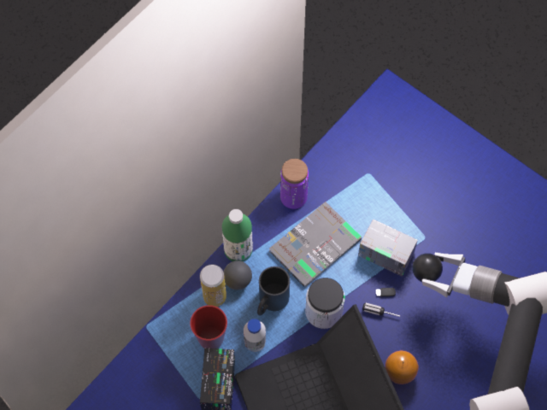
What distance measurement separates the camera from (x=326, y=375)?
2.581 meters

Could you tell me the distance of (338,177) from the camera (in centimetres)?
280.5

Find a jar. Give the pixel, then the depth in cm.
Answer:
(324,302), 254.4 cm

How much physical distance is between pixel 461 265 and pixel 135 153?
79.9 cm

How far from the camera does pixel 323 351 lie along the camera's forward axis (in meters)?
2.595

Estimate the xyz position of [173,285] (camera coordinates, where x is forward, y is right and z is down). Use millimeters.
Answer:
(3551, -307, 247)

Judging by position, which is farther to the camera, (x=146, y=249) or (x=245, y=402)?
(x=146, y=249)

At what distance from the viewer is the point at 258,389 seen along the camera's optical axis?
8.424 feet

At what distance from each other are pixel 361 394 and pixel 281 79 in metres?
1.054

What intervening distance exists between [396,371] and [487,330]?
0.834 ft

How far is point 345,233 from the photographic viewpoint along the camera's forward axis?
8.934 ft

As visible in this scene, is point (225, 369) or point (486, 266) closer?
point (225, 369)

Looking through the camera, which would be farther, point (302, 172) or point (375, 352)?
point (302, 172)

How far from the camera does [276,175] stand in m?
3.704

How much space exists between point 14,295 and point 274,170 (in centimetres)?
119.7

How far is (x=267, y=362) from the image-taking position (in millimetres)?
2595

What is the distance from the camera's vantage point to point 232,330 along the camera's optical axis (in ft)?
8.652

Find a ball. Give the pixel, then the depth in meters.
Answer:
[238,275], 2.626 meters

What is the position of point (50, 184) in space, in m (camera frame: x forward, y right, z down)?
(2.476, -0.475, -0.043)
